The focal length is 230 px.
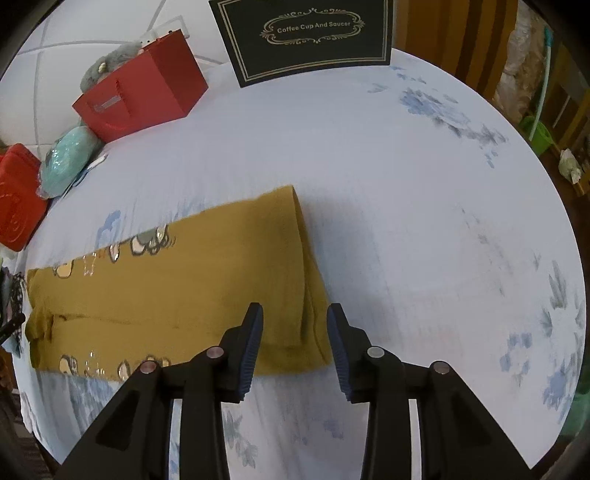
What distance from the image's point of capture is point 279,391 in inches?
5.72

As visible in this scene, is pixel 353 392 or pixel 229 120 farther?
pixel 229 120

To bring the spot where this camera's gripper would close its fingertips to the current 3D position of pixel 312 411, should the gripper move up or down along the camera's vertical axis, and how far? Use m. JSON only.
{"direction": "down", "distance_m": 0.081}

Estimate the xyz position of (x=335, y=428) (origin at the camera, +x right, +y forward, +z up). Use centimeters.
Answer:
(3.1, 12.8, -13.2)

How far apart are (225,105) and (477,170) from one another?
358mm

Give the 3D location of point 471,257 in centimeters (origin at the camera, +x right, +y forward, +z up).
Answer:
(15.7, 15.5, -0.6)

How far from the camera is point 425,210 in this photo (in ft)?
0.583

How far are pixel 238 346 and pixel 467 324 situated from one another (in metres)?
0.173

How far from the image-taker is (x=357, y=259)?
0.566 ft

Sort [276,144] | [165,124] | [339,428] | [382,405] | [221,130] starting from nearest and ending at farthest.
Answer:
[382,405]
[339,428]
[276,144]
[221,130]
[165,124]

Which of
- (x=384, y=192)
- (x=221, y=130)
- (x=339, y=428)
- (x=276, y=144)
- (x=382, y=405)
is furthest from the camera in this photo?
(x=221, y=130)

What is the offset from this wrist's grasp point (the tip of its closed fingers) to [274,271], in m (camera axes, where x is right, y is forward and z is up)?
(-0.015, 0.041, 0.021)

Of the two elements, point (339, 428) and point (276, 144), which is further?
point (276, 144)

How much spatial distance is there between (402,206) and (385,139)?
0.089 m

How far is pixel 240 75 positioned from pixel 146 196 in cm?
24.0

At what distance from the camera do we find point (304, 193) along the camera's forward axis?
0.662ft

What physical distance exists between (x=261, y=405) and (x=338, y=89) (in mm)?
380

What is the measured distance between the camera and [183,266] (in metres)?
0.190

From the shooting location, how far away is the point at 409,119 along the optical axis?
22.3cm

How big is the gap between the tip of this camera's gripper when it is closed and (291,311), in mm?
27

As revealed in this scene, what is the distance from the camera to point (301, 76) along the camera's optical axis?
11.44 inches

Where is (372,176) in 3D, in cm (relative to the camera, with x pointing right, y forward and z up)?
(7.5, 19.8, 7.1)

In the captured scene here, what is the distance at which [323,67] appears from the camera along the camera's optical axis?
0.288 m

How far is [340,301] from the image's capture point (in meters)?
0.163

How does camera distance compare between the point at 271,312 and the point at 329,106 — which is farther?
the point at 329,106

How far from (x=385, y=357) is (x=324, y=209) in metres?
0.141

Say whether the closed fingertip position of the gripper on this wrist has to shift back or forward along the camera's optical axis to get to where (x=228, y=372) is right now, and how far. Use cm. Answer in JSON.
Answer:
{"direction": "back", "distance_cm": 5.8}
